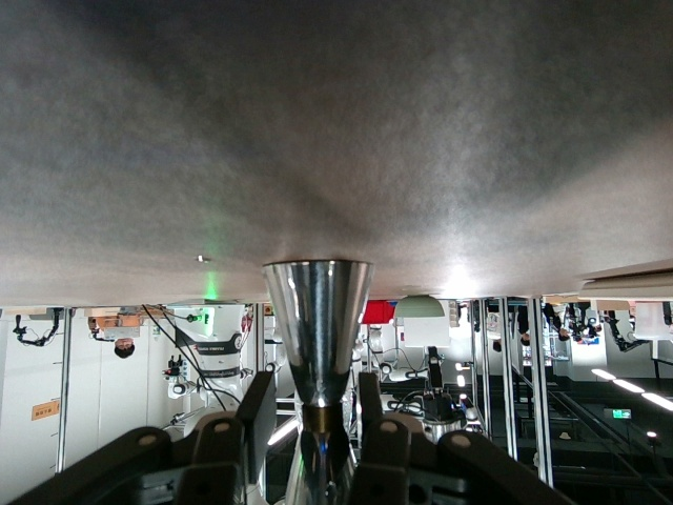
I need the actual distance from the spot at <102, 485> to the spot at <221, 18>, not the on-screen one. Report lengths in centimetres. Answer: 10.5 cm
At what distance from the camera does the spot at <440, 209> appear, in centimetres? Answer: 8.0 cm
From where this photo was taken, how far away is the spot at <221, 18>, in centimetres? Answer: 2.8 cm
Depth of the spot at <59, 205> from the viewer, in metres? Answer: 0.071 m
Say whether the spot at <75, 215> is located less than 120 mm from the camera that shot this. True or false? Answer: True
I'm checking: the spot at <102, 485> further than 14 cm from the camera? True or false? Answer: False
